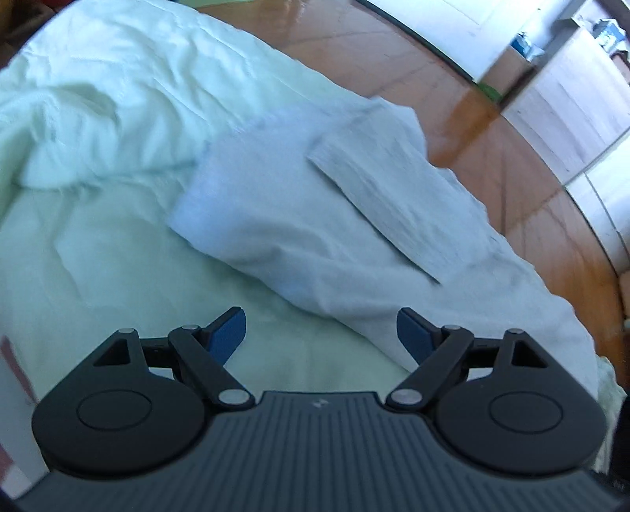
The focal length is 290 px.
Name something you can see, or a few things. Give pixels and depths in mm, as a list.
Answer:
- pale green blanket (98, 283): 134 mm
- wooden floor (491, 157): 612 mm

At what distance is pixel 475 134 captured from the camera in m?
0.630

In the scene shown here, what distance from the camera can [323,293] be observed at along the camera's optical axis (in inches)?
7.51

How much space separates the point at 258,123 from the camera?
227mm

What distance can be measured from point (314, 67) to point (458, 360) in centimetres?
52.9

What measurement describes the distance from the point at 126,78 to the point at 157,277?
14.2 cm

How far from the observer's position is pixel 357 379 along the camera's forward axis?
0.179 metres

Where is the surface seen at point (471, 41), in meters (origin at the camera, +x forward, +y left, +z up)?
(0.861, -0.636, 0.871)

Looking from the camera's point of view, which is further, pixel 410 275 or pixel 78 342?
pixel 410 275

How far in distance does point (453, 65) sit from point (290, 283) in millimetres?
1253

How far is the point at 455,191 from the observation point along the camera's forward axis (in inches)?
12.82

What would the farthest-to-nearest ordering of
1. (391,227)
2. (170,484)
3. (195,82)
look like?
1. (391,227)
2. (195,82)
3. (170,484)

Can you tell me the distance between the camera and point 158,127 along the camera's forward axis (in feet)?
0.543

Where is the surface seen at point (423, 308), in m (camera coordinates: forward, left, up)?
(0.227, -0.086, -0.047)

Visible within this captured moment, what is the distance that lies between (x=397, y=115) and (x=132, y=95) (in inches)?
11.62

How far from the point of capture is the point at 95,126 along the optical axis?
0.428 ft

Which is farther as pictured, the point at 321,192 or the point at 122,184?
the point at 321,192

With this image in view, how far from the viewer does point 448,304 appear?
240 millimetres
